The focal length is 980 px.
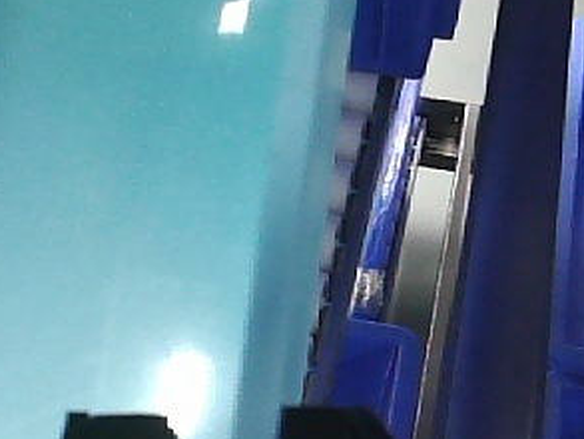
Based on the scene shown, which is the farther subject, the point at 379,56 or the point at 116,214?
the point at 379,56

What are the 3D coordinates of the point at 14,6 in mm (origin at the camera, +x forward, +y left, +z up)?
(212, 61, 47)

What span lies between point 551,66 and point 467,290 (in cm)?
17.2

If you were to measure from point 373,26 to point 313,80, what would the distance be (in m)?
0.43

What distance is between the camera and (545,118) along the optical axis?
1.729ft

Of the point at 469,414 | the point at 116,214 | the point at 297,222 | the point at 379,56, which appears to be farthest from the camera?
the point at 379,56

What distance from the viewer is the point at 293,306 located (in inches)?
4.66

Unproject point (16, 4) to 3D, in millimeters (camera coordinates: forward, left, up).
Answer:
(212, 60, 47)

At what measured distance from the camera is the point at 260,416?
0.11 meters

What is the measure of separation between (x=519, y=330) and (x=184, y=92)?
0.25 meters

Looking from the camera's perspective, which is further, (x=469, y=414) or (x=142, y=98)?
(x=469, y=414)

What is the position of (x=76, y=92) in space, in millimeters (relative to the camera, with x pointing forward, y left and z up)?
(203, 45, 27)

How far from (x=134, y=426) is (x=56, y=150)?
0.345 ft

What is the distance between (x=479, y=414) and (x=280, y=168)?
0.30 m

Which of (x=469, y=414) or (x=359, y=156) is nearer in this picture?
(x=469, y=414)

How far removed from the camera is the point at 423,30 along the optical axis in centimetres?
53.0

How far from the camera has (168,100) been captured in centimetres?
20.6

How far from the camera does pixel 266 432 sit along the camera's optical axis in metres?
0.11

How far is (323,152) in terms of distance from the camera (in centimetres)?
13.2

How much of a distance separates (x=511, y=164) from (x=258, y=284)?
409 mm

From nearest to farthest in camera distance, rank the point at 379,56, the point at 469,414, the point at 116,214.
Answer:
the point at 116,214, the point at 469,414, the point at 379,56

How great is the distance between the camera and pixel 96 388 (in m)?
0.20

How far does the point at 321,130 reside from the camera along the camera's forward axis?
13.0cm
